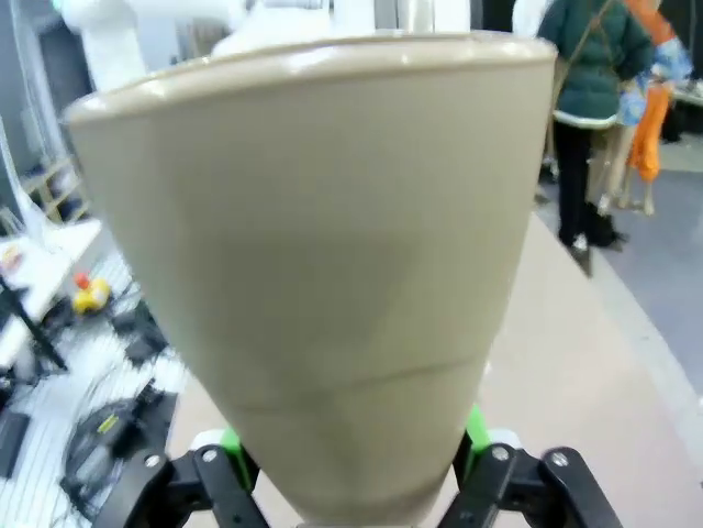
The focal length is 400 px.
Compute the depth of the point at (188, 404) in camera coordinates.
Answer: About 43.4 centimetres.
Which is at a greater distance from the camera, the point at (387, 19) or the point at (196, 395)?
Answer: The point at (387, 19).
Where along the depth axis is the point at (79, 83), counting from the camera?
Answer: About 337.3 centimetres.
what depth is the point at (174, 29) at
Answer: About 276.8 centimetres.
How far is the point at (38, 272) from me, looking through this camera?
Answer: About 84.4 centimetres.
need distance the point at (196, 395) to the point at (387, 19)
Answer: About 380.2 centimetres.
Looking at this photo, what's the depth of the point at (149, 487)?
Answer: About 8.0 centimetres.
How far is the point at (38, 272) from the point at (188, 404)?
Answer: About 79.1 centimetres.
